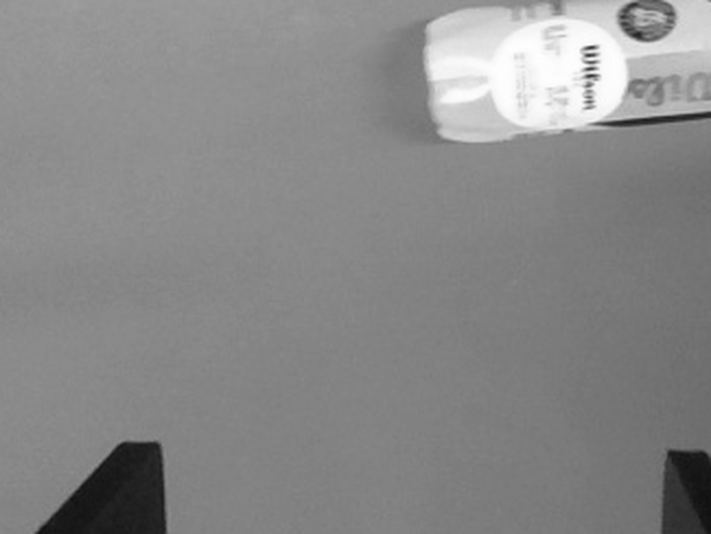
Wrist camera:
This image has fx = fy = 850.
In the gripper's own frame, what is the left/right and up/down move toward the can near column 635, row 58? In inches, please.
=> 3.8 inches to the right, 3.9 inches up
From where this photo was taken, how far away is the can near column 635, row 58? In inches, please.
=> about 17.2 inches
